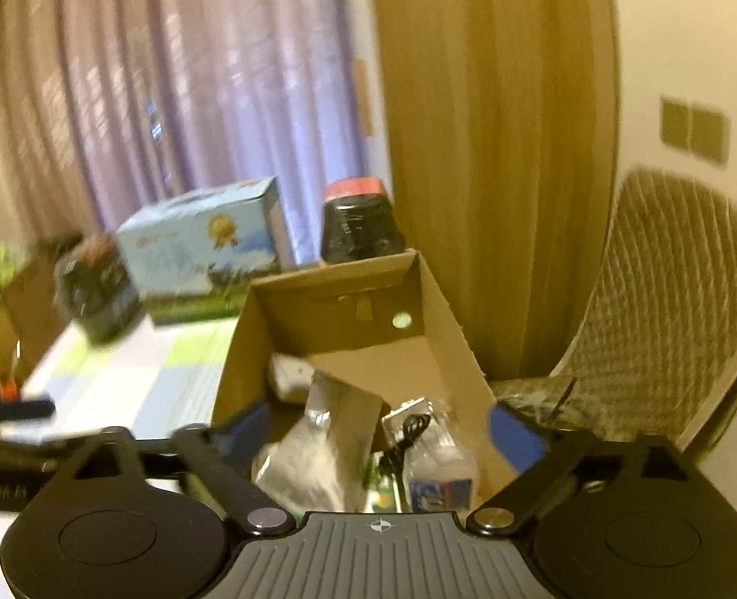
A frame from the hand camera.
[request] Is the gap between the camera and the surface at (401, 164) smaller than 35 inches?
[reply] yep
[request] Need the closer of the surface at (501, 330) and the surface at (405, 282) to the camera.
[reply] the surface at (405, 282)
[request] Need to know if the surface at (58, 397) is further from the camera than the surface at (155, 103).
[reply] nope
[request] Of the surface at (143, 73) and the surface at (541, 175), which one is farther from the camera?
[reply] the surface at (143, 73)
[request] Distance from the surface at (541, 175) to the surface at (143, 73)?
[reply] 58.0 inches
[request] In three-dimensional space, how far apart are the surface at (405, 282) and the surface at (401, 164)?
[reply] 12.1 inches
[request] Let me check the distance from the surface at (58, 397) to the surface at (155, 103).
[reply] 48.6 inches
